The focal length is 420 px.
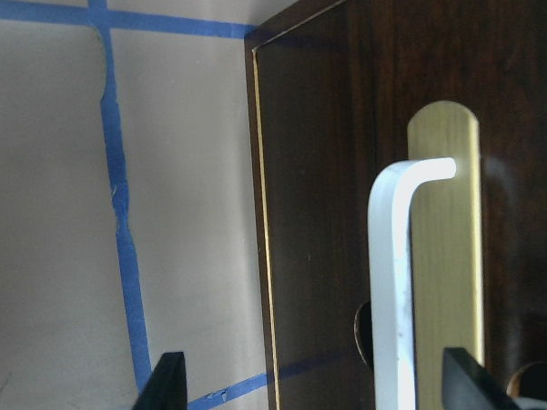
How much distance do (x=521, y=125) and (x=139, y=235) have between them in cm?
20.1

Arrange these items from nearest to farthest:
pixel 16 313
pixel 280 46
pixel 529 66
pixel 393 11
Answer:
pixel 529 66
pixel 393 11
pixel 16 313
pixel 280 46

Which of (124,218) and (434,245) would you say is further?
(124,218)

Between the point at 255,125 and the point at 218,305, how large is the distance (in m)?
0.122

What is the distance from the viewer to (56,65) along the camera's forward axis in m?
0.225

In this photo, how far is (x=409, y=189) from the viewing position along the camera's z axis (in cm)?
14.4

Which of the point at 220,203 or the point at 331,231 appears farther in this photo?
the point at 220,203

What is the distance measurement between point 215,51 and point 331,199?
0.126 m

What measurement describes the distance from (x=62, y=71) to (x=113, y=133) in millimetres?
40

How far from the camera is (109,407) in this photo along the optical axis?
24.5 cm

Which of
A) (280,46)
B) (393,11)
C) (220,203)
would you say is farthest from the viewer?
(220,203)

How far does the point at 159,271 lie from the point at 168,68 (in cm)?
12.3

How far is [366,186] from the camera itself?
0.668 ft

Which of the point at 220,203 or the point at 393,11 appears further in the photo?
the point at 220,203

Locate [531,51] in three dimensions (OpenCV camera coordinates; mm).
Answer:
(85, -51, 138)

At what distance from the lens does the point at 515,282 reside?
0.145 meters

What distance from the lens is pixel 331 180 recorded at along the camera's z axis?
0.224 metres

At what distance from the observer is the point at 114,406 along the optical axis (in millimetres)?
246

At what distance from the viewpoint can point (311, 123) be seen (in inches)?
9.19

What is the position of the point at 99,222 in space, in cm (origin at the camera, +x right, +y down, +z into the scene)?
(-9.8, 1.0, 23.9)

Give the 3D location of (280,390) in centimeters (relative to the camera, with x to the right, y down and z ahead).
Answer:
(0.5, 12.6, 28.4)

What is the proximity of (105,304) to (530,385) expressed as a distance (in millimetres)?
209

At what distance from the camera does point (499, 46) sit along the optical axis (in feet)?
0.481
